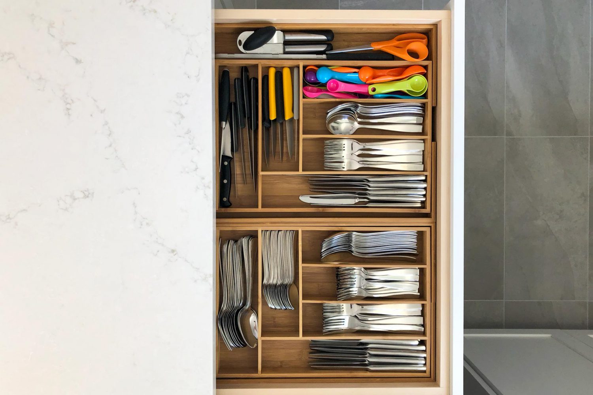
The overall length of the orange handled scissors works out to 0.20 m.
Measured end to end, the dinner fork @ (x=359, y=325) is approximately 0.20 m.
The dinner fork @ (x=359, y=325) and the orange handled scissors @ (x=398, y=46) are 0.56 m apart.
